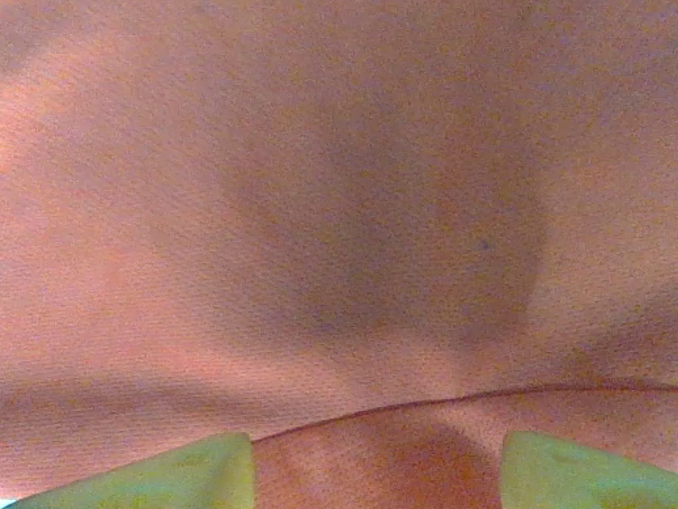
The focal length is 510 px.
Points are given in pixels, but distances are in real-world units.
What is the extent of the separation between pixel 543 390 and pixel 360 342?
0.142ft

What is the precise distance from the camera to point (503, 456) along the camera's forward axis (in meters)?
0.089

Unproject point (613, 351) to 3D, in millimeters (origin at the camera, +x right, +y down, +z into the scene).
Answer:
(61, 21, 109)

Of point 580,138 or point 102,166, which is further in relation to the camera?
point 102,166

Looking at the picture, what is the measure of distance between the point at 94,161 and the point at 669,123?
0.407 ft

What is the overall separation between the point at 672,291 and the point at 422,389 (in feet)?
0.192

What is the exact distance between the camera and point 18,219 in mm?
128

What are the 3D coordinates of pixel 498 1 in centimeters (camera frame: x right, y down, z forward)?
(3.1, -4.9, 9.9)

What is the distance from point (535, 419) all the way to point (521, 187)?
5.4 cm

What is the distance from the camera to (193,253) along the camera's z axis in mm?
122

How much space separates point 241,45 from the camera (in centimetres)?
11.0

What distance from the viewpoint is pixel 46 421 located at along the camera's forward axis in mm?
140

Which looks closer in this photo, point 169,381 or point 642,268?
point 642,268

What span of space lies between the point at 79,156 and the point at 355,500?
10.5cm

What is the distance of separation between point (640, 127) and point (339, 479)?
0.342 ft

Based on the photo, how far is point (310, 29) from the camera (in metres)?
0.107

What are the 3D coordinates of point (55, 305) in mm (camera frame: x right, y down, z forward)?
(-71, 13, 132)

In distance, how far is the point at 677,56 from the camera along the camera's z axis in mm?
95

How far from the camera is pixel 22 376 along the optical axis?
0.455 ft

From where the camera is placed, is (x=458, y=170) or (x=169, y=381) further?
(x=169, y=381)

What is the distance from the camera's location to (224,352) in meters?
0.126
